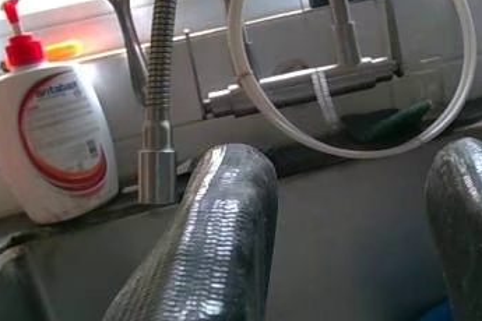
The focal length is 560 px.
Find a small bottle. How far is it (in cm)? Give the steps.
Location: (52, 138)
Endpoints: (5, 1), (76, 215)
Apparent size = sqrt((76 - 5)^2 + (215 - 1)^2) = 225 px
True size ≈ 19.0 cm
Depth = focal length * true size / apparent size = 560 * 19.0 / 225 = 47.3 cm
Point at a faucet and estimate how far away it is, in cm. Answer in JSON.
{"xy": [158, 152], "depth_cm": 33.8}
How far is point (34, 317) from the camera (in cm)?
46.3
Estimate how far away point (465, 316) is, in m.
0.084
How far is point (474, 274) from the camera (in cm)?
7.8
